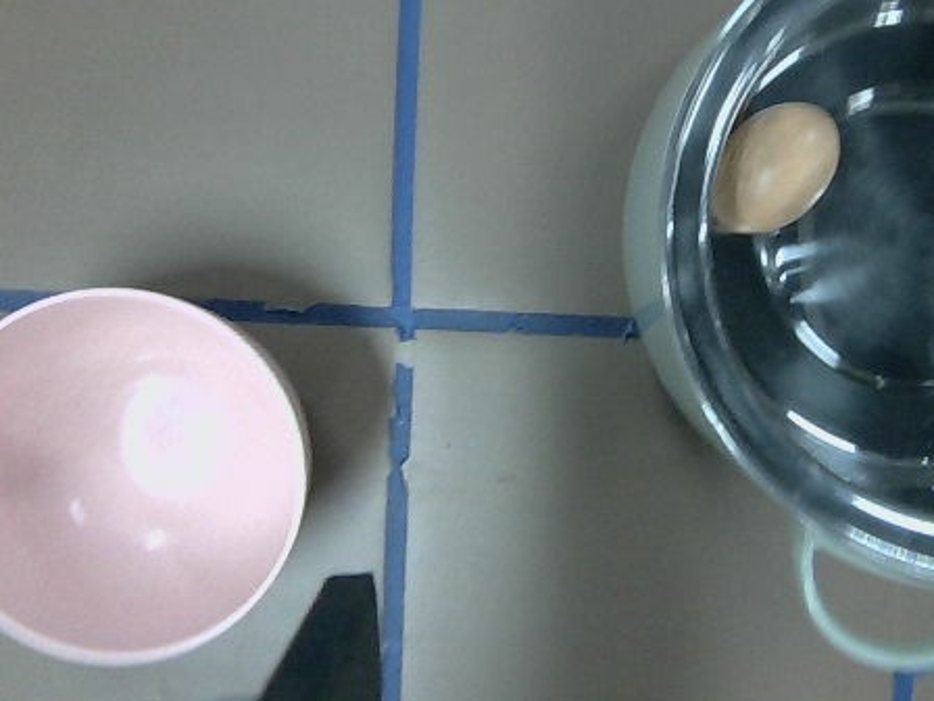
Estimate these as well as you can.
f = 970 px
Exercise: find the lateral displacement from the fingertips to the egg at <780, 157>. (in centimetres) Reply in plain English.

To line the gripper up with the egg at <780, 157>, it needs to move 6.1 centimetres to the right.

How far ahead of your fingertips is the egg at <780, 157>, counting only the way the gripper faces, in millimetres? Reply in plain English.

Measured along the approach axis, the fingertips are short of the egg at <780, 157> by 231 millimetres.

